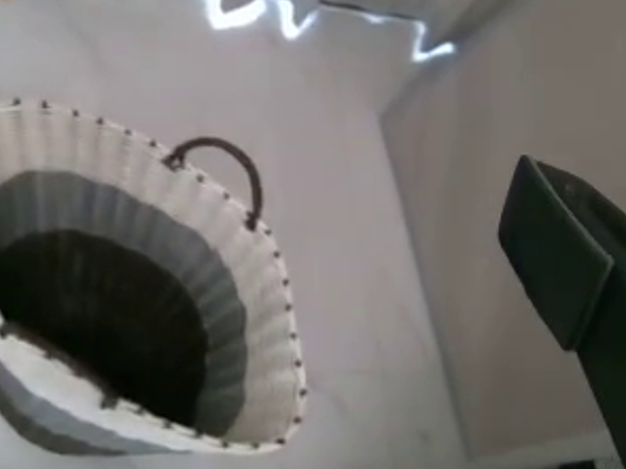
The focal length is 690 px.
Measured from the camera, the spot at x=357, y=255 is 149 cm away.
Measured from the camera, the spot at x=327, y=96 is 165 cm away.
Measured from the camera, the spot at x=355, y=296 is 145 cm away.
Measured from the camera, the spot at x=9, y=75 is 131 cm away.
